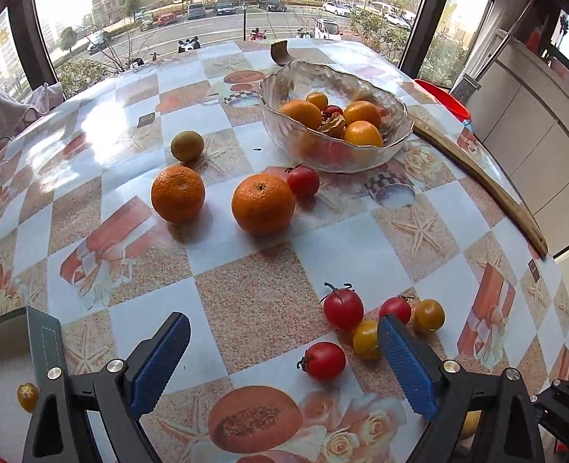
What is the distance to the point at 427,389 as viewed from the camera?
57mm

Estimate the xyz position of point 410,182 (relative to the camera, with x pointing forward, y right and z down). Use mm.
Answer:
(198, 114, -46)

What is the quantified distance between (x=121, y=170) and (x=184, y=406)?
0.195 m

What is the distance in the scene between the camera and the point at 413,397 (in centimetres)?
6.5

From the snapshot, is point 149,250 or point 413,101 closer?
point 149,250

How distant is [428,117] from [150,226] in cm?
34.3

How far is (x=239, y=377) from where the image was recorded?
4.57 inches

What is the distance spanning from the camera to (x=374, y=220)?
174 millimetres

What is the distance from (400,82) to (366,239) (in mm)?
310

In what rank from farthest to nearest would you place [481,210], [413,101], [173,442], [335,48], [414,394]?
[335,48] → [413,101] → [481,210] → [173,442] → [414,394]

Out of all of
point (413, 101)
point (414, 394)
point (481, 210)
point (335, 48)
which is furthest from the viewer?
point (335, 48)

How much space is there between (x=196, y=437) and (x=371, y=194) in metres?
0.209

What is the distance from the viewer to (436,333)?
134mm

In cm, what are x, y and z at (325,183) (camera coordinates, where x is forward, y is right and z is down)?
(18.6, 3.2, -3.8)

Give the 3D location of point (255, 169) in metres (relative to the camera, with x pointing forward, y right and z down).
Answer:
(0.188, -0.023, -0.049)

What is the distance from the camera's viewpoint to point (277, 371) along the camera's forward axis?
0.392ft

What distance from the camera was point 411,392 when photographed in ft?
0.222

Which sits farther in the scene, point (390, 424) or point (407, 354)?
point (390, 424)

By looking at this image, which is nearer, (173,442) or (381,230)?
(173,442)

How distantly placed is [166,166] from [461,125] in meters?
0.387

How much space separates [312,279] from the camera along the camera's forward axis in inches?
5.83

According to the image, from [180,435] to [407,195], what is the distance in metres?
0.240

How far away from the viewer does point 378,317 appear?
134mm
